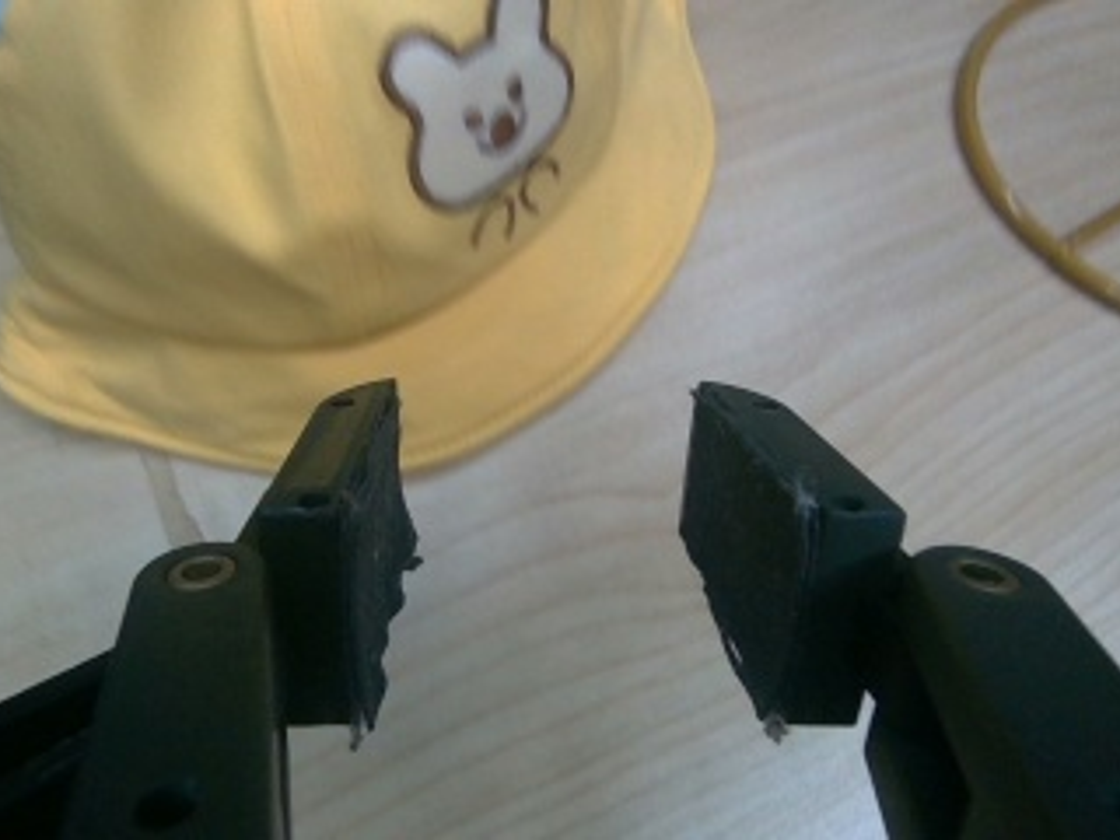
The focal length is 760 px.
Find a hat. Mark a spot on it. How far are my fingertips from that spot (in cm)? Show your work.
Where the fingertips would meet: at (540, 471), depth ~ 11.4 cm
Hat: at (337, 194), depth ~ 15.1 cm
Ahead = object depth - fingertip depth = 15.1 - 11.4 = 3.7 cm
Right of the fingertips ~ -3.7 cm
Down from the fingertips ~ -5.3 cm
Total distance = sqrt(ahead**2 + right**2 + down**2) = sqrt(3.7**2 + (-3.7)**2 + (-5.3)**2) = 7.4 cm
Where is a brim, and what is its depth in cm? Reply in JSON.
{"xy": [498, 355], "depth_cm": 20.0}
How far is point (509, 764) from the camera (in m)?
0.175
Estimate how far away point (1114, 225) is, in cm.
22.4
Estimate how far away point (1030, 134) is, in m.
0.240
